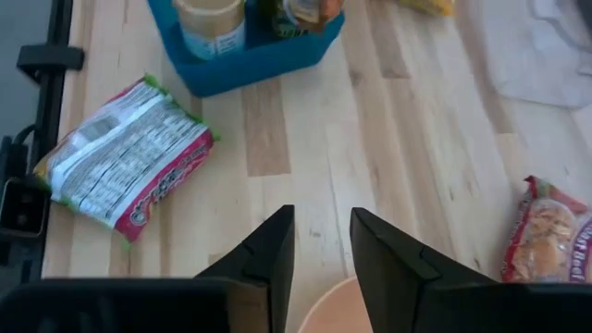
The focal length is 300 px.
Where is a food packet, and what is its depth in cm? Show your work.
Pixel: (126, 157)
Endpoints: (77, 211), (175, 102)
Span in the image = √((175 - 77)² + (211 - 102)²) = 147 px
Real span ≈ 12.7 cm
Distance = focal length · real span / span in the image = 300 · 12.7 / 147 = 25.9 cm
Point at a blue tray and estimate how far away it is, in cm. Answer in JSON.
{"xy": [274, 55], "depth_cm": 31.1}
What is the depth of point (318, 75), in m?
0.367
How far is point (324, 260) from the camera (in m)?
0.300
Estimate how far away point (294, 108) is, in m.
0.348
